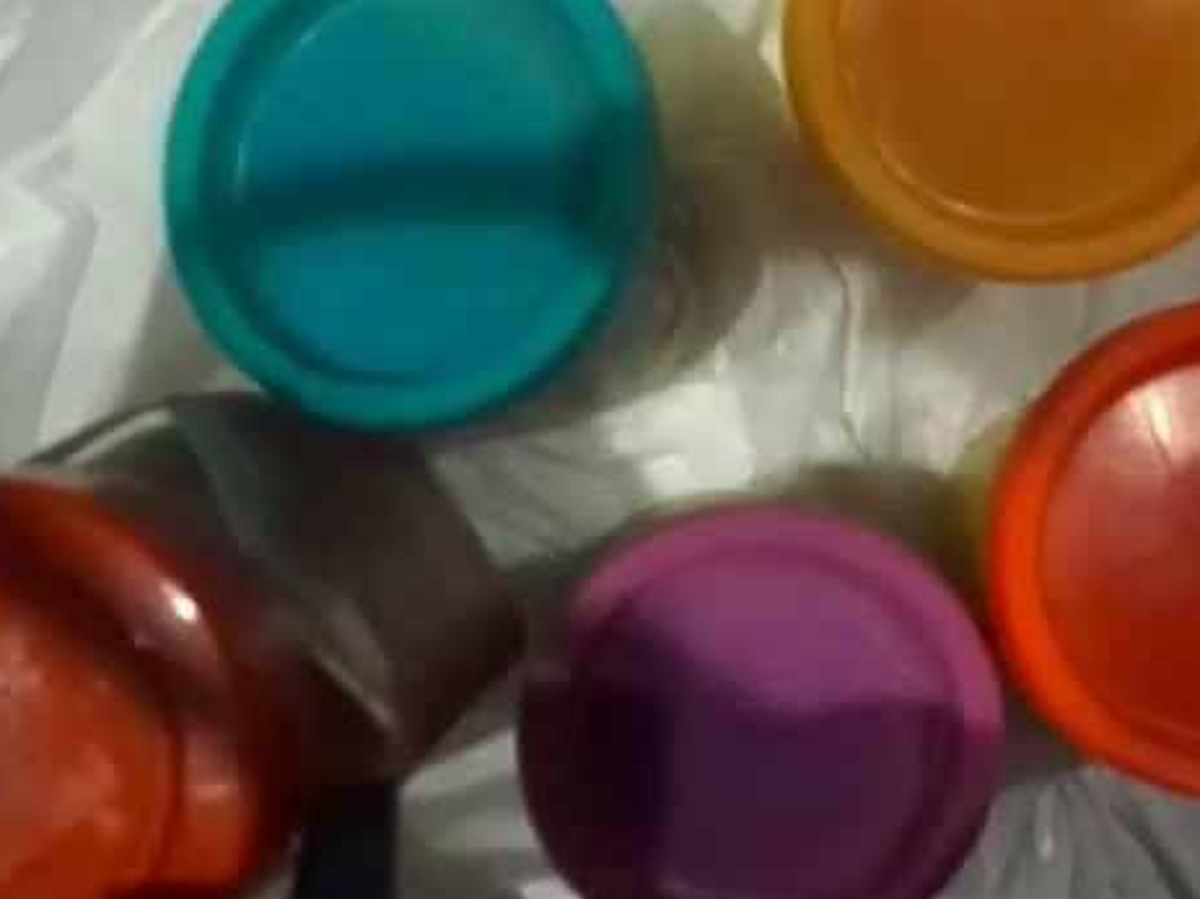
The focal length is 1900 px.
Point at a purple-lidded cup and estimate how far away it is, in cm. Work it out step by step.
Pixel: (760, 724)
Opposite edges: (577, 596), (947, 882)
Size in the image = sqrt((947 - 577)^2 + (882 - 596)^2) = 468 px
Real size: about 4.9 cm
Distance = focal length * real size / size in the image = 1900 * 4.9 / 468 = 19.9 cm
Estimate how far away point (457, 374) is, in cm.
18.3
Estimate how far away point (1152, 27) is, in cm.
18.5
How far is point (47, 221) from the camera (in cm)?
21.3
